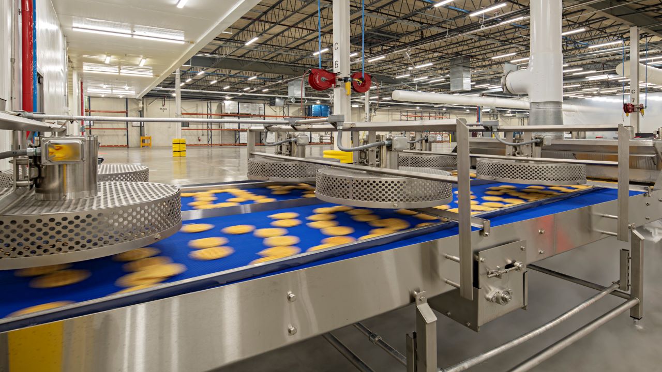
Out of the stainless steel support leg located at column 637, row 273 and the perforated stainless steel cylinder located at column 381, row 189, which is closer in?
Of the stainless steel support leg located at column 637, row 273 and the perforated stainless steel cylinder located at column 381, row 189, the camera is closer to the perforated stainless steel cylinder.
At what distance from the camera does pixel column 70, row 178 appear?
Seen from the camera, pixel column 70, row 178 lies at a depth of 1.96 m.
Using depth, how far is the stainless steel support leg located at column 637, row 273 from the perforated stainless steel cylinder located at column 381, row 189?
In the real scene, the stainless steel support leg located at column 637, row 273 and the perforated stainless steel cylinder located at column 381, row 189 are separated by 2.55 m, point to point.
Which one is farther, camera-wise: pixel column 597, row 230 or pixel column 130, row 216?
Comparing how far pixel column 597, row 230 and pixel column 130, row 216 are from the camera, the farther is pixel column 597, row 230.
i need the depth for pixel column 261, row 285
From the viewpoint of this photo, pixel column 261, row 285 is 1.84 m away.
